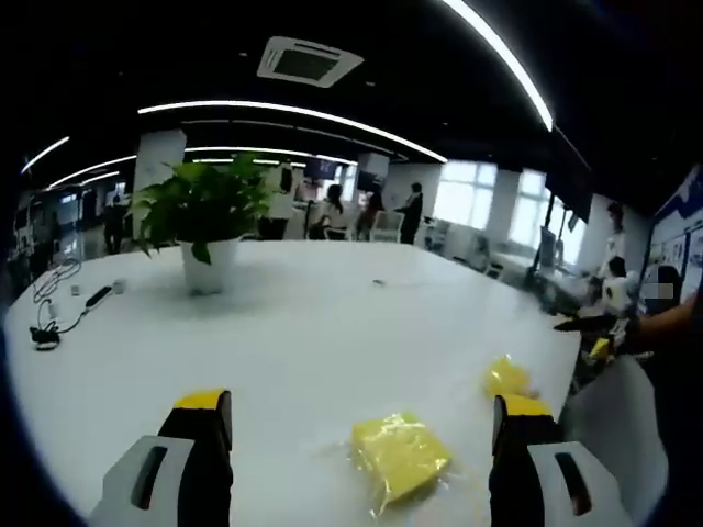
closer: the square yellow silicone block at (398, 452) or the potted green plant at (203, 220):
The square yellow silicone block.
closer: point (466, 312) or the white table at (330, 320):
The white table at (330, 320).
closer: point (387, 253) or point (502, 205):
Point (387, 253).
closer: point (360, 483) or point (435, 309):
Point (360, 483).
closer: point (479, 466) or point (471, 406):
Point (479, 466).
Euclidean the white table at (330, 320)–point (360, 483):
32.3 cm.
